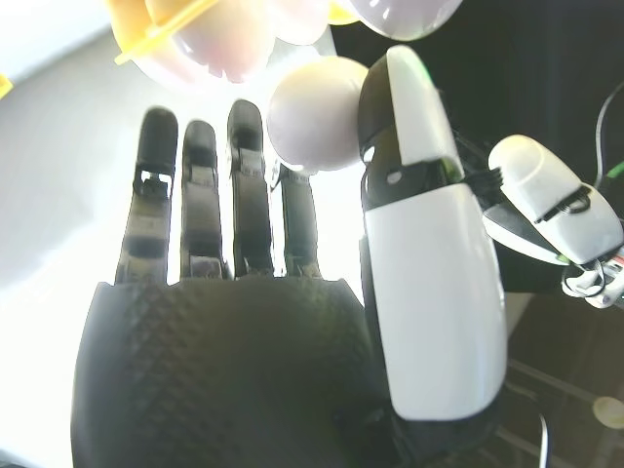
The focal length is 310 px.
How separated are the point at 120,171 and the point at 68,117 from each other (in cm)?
5.8

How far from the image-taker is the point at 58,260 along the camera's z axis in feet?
0.94

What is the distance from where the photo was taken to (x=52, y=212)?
0.27 meters

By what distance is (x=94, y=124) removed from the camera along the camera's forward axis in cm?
27.0

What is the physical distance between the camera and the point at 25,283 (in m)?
0.28

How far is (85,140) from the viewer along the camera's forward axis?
0.886 feet

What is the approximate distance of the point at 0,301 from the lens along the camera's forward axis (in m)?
0.28

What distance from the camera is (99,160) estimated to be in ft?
0.92

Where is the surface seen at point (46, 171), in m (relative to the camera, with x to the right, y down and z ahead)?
(-0.238, -0.064, 0.263)

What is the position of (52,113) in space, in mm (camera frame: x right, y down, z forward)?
(-225, -111, 253)

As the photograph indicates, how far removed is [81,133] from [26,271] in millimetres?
140

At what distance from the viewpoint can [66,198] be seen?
0.28m

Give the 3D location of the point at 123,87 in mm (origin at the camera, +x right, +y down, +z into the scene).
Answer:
(-174, -141, 272)

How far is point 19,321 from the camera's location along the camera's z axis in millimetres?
286

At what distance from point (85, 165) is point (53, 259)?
0.315 feet
